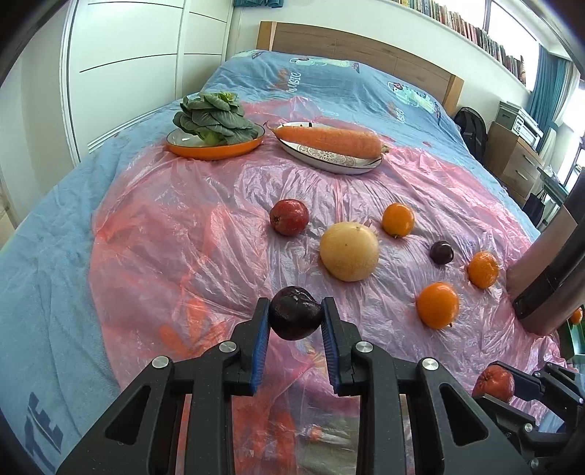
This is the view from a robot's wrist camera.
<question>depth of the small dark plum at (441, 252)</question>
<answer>approximately 20.6 centimetres</answer>
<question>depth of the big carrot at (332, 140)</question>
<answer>approximately 32.2 centimetres</answer>
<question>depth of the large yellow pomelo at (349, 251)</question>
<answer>approximately 16.9 centimetres</answer>
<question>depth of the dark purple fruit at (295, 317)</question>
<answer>approximately 10.3 centimetres</answer>
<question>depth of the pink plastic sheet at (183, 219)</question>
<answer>approximately 18.1 centimetres</answer>
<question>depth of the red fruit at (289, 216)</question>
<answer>approximately 19.4 centimetres</answer>
